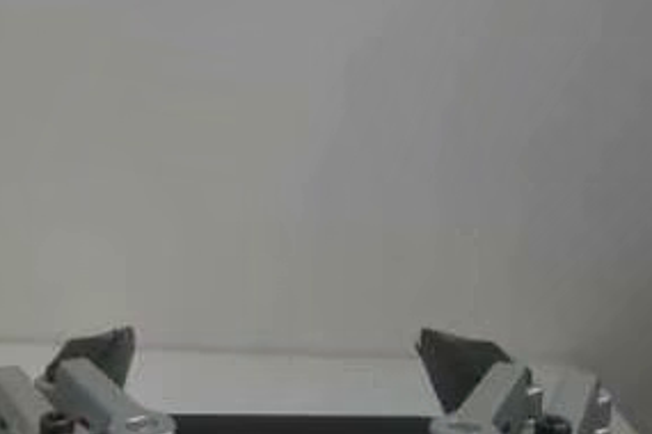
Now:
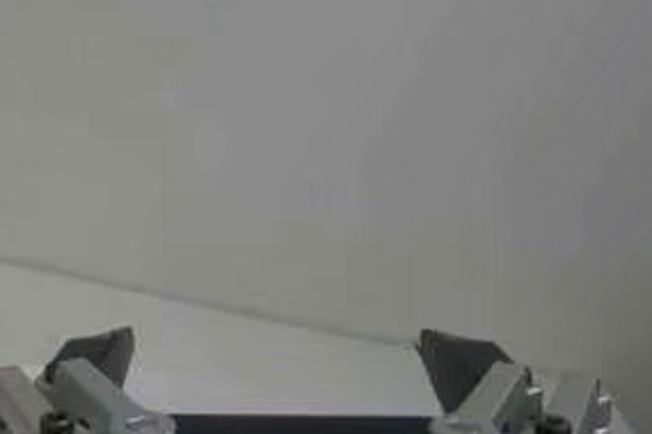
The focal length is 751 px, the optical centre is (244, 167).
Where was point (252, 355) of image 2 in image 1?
[273, 389]
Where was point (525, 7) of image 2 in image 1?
[452, 51]
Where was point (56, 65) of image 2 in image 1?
[58, 164]
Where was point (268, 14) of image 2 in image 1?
[235, 91]
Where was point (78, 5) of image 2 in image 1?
[70, 110]
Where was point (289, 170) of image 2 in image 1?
[277, 221]
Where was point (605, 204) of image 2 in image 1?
[552, 205]
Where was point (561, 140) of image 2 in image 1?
[505, 157]
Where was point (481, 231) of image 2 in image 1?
[452, 246]
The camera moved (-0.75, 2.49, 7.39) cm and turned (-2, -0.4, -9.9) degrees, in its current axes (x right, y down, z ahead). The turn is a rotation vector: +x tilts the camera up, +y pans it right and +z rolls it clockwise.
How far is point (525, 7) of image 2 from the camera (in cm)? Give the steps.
Match in image 1: (452, 51)
Lens distortion: small
With the camera's turn undone = (452, 51) rotated by (2, 0.4, 9.9) degrees = (478, 62)
Shift in y = 62 - 7 = 55 px
Pixels from centre = 62 - 167 = -105 px
Depth = (focal length * move down - pixels from centre * move ahead) / shift = (751 * 2.49 - (-105) * 7.39) / 55 = (1869.99 - (-775.95)) / 55 = 2645.94 / 55 = 48.1 cm
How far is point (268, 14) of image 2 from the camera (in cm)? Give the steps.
Match in image 1: (235, 91)
Lens distortion: small
With the camera's turn undone = (235, 91) rotated by (2, 0.4, 9.9) degrees = (256, 65)
Shift in y = 65 - 14 = 51 px
Pixels from centre = 65 - 167 = -102 px
Depth = (focal length * move down - pixels from centre * move ahead) / shift = (751 * 2.49 - (-102) * 7.39) / 51 = (1869.99 - (-753.78)) / 51 = 2623.77 / 51 = 51.4 cm
